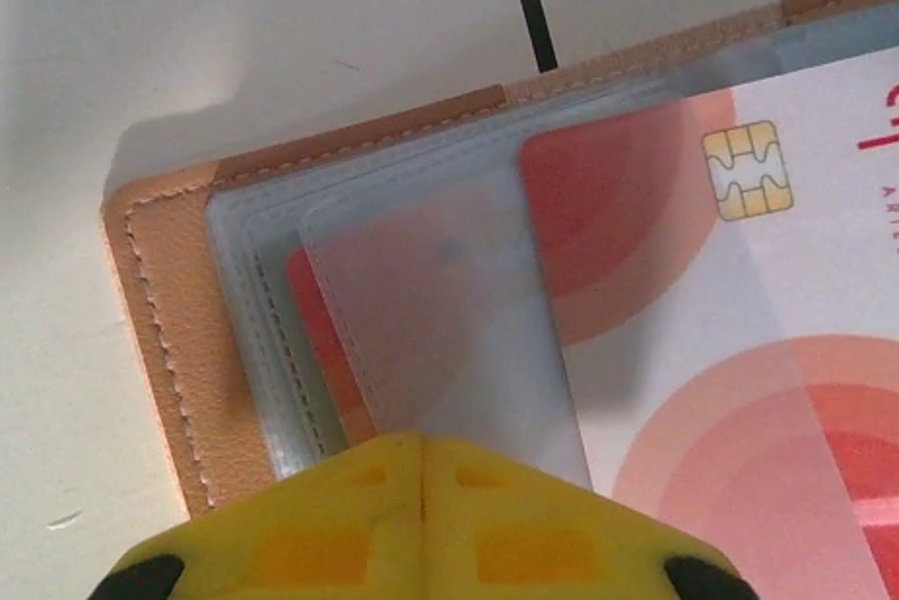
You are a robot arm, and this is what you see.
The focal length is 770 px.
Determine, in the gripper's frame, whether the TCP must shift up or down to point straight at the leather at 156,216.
You'd move up.
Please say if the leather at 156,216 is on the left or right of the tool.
Going by the photo, left.
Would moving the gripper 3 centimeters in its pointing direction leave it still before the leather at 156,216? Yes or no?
No.
